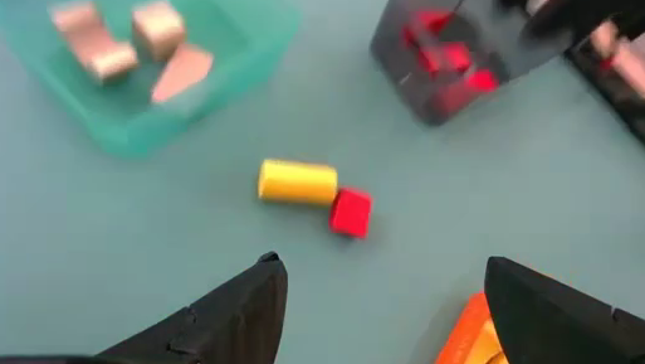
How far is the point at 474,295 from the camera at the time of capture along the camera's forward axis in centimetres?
35.8

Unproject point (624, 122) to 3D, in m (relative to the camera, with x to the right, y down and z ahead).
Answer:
(0.427, -0.084, 0.546)

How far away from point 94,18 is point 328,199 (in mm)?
227

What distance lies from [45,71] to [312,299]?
0.239 m

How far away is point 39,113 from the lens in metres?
0.316

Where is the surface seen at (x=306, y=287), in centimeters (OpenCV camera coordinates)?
(-1.3, 8.5, 32.5)

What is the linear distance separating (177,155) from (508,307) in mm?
297

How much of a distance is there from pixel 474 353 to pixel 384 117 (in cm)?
23.6

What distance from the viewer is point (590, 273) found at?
42.5 centimetres

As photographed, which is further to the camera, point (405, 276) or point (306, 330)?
point (405, 276)

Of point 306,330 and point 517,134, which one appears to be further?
point 517,134

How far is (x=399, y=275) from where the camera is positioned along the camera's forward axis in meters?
0.354

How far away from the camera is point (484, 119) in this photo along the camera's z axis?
1.517 ft

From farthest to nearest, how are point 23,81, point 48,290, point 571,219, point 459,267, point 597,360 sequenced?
point 571,219, point 459,267, point 23,81, point 48,290, point 597,360

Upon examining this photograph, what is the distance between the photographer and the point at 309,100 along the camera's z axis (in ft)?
1.300

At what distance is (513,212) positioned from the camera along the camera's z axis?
42.2 centimetres

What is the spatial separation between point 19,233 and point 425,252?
312mm

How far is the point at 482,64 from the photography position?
0.491 m

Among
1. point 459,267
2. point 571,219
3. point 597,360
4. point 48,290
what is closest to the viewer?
point 597,360

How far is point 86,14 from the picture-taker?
0.325 m

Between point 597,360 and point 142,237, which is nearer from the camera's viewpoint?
point 597,360

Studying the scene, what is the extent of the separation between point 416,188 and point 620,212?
29.2 cm

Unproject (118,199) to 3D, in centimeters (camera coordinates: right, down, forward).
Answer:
(-14.9, 1.3, 30.9)
